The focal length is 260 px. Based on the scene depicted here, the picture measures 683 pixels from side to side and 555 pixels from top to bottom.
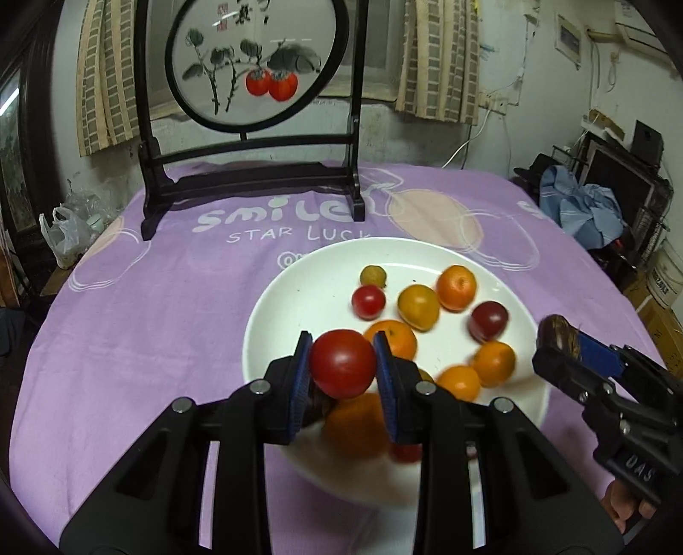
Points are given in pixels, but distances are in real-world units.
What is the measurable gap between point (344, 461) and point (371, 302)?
132 mm

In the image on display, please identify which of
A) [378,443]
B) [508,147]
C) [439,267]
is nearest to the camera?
[378,443]

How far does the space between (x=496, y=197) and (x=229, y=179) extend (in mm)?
508

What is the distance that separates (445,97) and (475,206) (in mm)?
569

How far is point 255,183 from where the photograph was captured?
1.294 feet

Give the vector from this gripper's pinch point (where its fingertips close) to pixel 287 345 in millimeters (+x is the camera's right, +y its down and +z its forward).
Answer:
(-45, 27, 78)

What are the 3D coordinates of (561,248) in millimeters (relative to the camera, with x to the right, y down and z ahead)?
(397, -41, 351)

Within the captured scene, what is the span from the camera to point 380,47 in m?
0.754

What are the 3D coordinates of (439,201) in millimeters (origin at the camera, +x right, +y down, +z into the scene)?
(168, -120, 418)

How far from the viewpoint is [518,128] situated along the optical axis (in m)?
0.951

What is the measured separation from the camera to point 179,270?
0.273 metres

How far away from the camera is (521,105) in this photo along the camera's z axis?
2.852ft

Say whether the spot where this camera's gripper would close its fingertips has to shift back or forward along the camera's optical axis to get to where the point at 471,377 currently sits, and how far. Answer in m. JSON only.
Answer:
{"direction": "forward", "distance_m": 0.029}

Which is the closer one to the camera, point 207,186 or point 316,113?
point 207,186

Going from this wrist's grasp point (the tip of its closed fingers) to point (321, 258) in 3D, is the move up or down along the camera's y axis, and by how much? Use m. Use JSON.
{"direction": "up", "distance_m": 0.047}

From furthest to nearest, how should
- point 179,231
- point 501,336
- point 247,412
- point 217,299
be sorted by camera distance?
1. point 179,231
2. point 217,299
3. point 501,336
4. point 247,412

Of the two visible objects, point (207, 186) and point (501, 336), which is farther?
point (207, 186)

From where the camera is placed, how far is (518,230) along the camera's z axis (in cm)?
37.6

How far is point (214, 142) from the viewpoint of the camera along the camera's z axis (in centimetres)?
85.3

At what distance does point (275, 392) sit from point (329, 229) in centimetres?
28.7

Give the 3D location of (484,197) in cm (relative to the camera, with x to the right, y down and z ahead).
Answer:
(28.2, -14.6, 45.0)

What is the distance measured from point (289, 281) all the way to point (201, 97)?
0.338 m

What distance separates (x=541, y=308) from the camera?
254 mm

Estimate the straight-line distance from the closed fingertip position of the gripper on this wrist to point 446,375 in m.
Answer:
0.091

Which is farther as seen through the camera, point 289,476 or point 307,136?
point 307,136

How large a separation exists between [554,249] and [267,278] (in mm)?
459

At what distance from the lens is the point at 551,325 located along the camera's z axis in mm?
106
